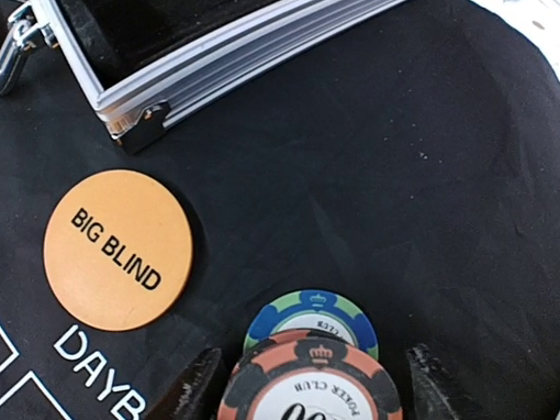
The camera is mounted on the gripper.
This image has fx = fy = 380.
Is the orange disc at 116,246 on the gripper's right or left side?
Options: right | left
left
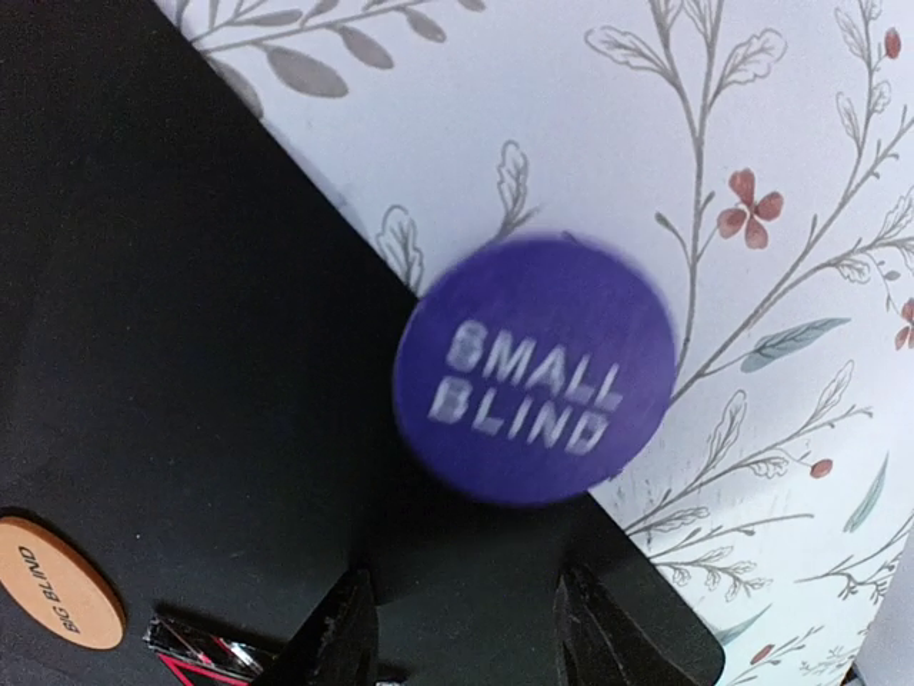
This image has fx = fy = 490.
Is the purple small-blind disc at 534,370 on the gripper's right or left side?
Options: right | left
right
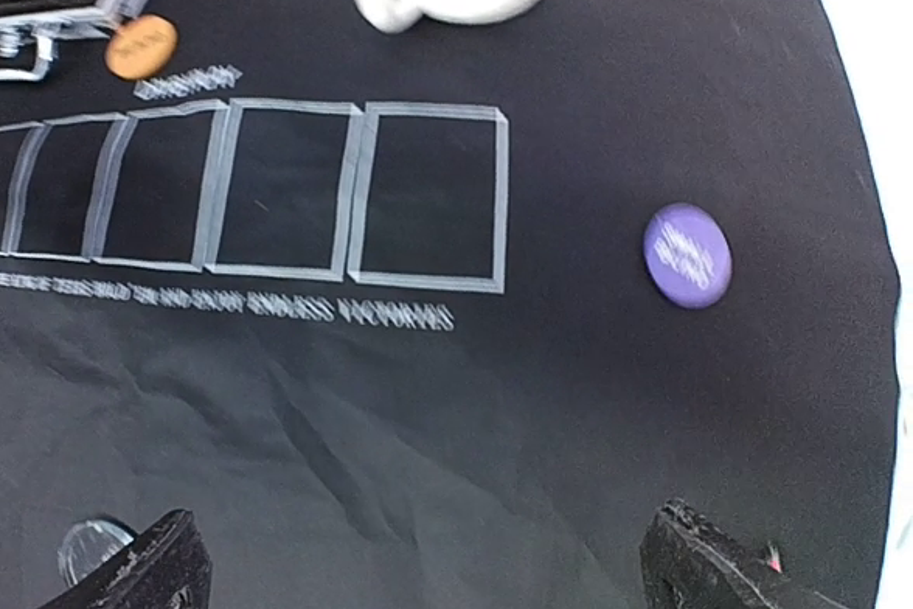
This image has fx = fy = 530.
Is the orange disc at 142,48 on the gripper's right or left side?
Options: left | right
left
